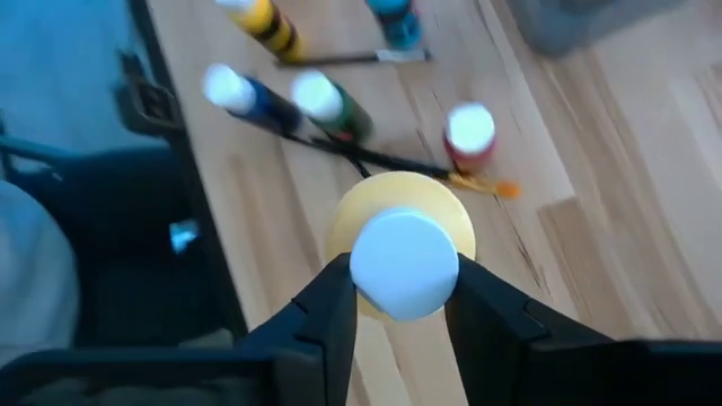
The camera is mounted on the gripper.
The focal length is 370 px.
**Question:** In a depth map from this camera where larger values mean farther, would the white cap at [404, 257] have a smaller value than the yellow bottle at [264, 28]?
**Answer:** yes

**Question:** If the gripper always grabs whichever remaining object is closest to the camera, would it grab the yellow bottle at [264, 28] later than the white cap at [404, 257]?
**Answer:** yes

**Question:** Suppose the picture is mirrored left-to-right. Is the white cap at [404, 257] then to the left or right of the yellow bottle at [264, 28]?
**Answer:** left

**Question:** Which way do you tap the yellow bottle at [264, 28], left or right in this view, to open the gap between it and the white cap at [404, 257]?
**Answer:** left

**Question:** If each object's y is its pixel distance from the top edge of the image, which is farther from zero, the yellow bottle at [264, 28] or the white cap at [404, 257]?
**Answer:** the white cap

